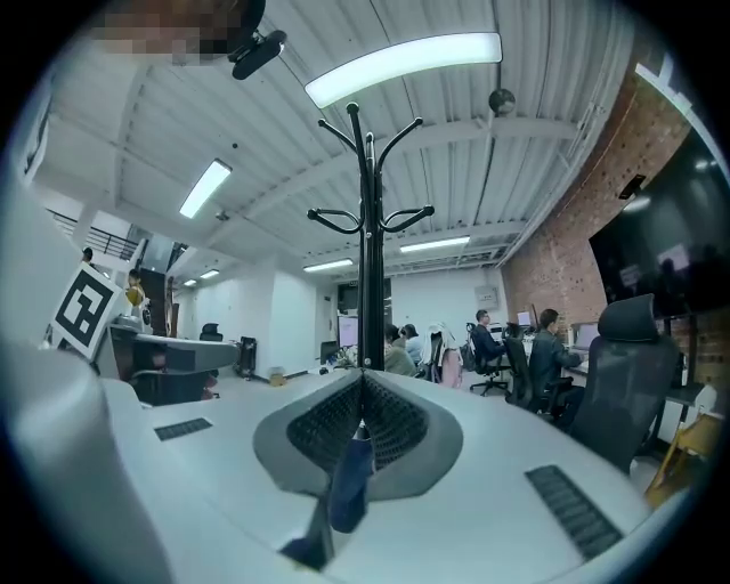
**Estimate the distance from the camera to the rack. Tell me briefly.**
Maybe 0.35 meters.

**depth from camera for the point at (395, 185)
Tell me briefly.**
That's 2.02 meters.

